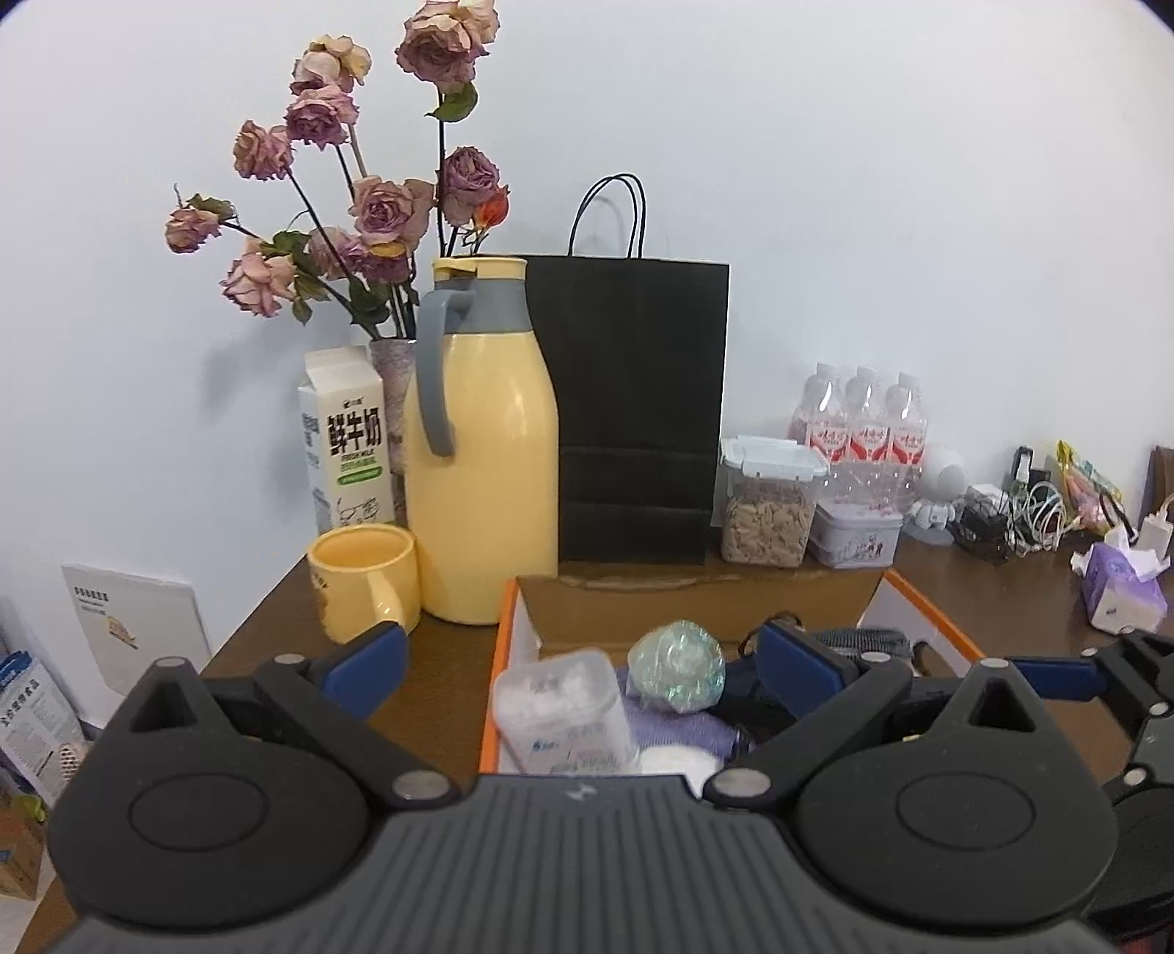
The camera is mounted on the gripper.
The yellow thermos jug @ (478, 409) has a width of 131mm.
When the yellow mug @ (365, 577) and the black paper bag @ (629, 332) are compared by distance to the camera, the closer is the yellow mug.
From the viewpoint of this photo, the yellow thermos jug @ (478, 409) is 419mm away.
